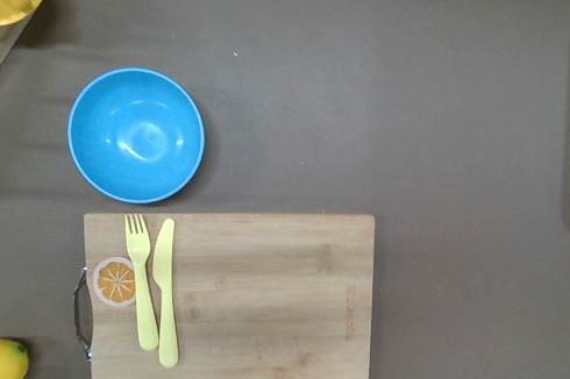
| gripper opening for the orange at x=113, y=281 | 5 centimetres. |
